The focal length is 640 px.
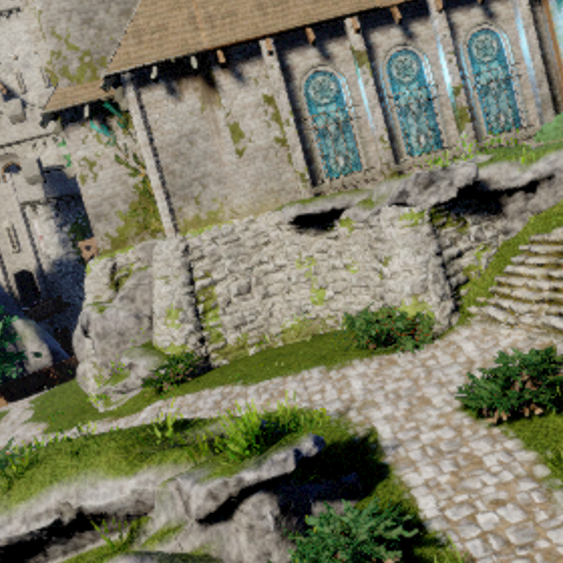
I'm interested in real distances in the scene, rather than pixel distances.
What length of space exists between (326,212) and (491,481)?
1168 cm

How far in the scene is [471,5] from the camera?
22.0 meters

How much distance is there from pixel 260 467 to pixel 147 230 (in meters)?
17.8

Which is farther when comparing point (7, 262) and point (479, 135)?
point (7, 262)

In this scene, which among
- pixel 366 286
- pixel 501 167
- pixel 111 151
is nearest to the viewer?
pixel 501 167

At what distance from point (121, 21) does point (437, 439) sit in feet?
66.3

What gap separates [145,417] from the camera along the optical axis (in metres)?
17.3

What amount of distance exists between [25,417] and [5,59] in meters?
56.5

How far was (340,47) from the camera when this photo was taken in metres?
22.0

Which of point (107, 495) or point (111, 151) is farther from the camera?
point (111, 151)

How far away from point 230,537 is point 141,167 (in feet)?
59.5

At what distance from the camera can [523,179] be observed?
58.0 ft

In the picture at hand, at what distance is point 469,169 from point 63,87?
15929 mm

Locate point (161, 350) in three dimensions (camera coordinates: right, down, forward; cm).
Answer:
(-389, 224, 2144)

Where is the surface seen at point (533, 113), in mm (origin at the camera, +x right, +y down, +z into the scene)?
(9092, -6062, 22524)

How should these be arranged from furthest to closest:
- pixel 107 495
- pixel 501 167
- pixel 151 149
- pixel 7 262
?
pixel 7 262
pixel 151 149
pixel 501 167
pixel 107 495

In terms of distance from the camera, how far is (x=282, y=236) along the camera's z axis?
21.6 meters

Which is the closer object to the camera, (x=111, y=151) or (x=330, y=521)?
(x=330, y=521)

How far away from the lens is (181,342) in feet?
69.4

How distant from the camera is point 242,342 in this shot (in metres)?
21.6

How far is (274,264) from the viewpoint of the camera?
71.4 ft

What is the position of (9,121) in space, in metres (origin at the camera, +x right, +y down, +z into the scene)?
(-24.41, -14.49, 58.71)

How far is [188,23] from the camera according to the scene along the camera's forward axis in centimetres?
2193
